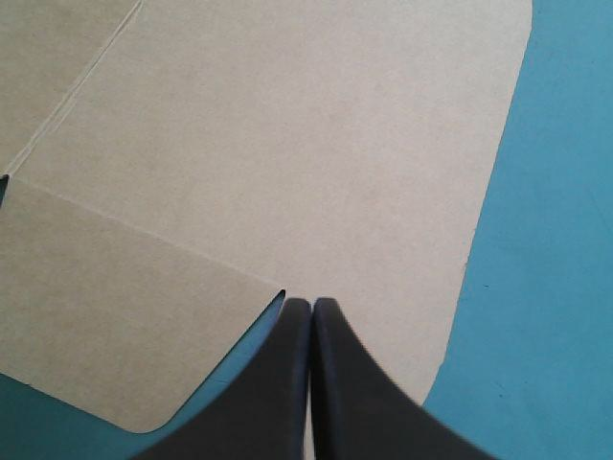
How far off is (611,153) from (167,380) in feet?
1.120

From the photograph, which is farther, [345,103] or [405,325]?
[345,103]

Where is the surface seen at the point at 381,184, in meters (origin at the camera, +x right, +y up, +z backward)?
(0.051, 0.016, -0.319)

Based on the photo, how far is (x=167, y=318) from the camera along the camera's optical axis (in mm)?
270

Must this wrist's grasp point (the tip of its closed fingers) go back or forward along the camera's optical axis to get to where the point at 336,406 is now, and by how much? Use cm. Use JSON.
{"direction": "back", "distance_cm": 4.9}

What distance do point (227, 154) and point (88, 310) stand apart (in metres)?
0.125

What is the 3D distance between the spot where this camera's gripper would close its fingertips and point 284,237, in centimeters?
17.5

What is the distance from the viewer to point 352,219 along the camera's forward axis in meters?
0.307

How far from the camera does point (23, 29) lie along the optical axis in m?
0.331

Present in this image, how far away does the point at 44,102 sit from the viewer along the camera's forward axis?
0.312m

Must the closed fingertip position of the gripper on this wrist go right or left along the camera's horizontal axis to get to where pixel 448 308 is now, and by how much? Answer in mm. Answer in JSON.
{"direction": "right", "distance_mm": 87}

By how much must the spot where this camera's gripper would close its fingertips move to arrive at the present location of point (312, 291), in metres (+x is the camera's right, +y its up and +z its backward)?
(0.003, -0.019, -0.163)

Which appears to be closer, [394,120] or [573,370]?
[573,370]

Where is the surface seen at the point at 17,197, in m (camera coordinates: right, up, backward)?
(-0.172, 0.006, -0.285)

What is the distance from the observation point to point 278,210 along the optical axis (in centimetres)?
30.3

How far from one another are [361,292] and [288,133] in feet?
0.388

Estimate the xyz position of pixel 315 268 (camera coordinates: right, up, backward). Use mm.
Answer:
(6, -38, -291)

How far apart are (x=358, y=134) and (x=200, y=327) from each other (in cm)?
16.6

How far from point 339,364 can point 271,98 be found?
0.271 m

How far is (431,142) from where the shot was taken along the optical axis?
1.105 ft

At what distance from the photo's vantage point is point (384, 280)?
0.294 metres

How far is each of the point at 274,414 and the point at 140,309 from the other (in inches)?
8.66

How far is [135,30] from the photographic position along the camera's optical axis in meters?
0.342

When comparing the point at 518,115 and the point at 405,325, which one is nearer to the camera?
the point at 405,325

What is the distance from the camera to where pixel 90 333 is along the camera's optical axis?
0.858 ft
